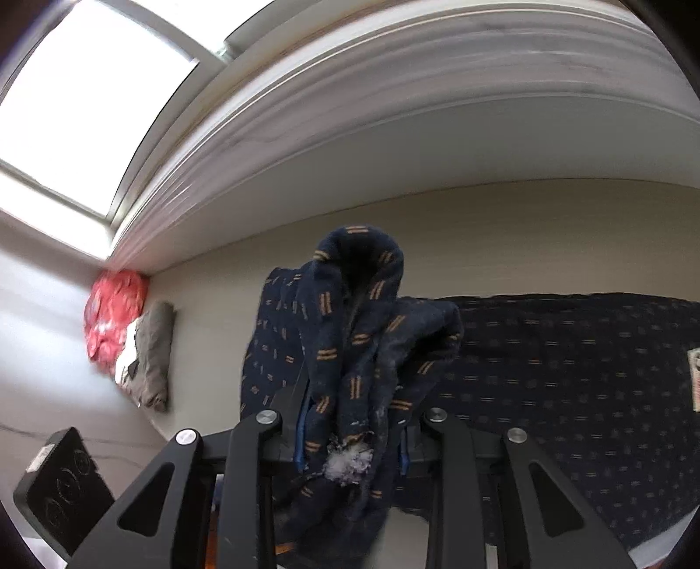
pixel column 535, row 418 depth value:
0.17 metres
pixel column 514, row 412 camera depth:
0.19 metres
pixel column 394, row 438 to pixel column 535, row 418 dist:
0.19 metres
depth to pixel column 406, row 310:
0.09 metres
pixel column 375, row 504 depth:
0.07 metres
pixel column 422, row 368 depth estimate:
0.09 metres
depth at pixel column 394, row 438:
0.08 metres
pixel column 438, row 370 observed depth:
0.09 metres
